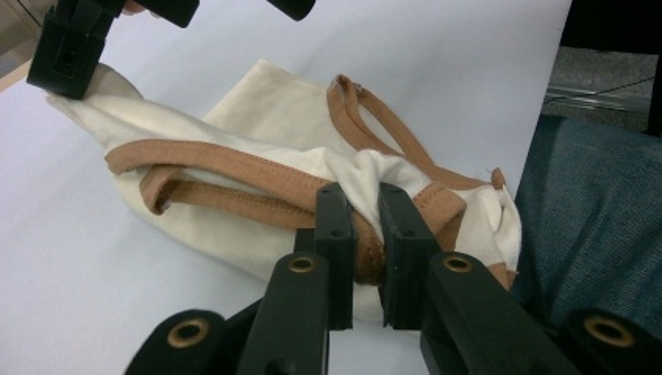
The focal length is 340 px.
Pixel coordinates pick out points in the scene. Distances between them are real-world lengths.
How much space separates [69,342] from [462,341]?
0.215m

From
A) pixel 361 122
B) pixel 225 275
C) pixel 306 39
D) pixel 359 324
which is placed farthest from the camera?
pixel 306 39

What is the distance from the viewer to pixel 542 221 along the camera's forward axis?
0.255 m

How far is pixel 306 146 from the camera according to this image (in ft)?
0.773

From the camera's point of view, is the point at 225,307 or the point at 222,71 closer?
the point at 225,307

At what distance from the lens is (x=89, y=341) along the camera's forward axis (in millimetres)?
181

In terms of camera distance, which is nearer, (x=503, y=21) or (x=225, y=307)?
(x=225, y=307)

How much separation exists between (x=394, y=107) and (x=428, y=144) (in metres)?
0.045

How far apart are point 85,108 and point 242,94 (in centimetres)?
12.1

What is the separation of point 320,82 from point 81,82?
166mm

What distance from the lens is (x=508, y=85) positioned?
24.1cm

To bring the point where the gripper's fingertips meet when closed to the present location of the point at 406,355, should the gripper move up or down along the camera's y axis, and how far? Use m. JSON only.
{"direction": "down", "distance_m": 0.067}

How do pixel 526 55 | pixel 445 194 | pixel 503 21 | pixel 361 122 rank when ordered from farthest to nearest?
pixel 503 21, pixel 526 55, pixel 361 122, pixel 445 194

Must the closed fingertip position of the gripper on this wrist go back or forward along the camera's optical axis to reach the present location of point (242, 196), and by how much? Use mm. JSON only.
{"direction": "forward", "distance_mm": 35}

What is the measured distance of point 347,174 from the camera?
12.4 cm

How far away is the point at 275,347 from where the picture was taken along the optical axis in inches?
1.98

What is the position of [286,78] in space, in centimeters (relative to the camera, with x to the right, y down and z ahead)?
(-3.6, -8.9, 27.7)

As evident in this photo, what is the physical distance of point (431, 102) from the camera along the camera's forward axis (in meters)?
0.245

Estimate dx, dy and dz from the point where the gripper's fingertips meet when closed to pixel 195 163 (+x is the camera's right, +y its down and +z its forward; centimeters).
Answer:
(-6.5, -1.8, 2.6)

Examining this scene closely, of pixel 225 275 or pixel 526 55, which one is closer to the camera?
pixel 225 275

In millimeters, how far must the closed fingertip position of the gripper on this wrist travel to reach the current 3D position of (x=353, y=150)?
114

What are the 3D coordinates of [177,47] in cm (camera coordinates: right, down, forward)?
(-16.5, -15.1, 36.2)

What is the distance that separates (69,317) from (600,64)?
1506mm

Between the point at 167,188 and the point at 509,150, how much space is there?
0.194 m

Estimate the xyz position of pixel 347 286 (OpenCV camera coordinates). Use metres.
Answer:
(0.004, 0.024, 0.081)

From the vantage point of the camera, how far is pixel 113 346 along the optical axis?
177mm

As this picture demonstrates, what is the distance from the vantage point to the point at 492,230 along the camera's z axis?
6.68 inches
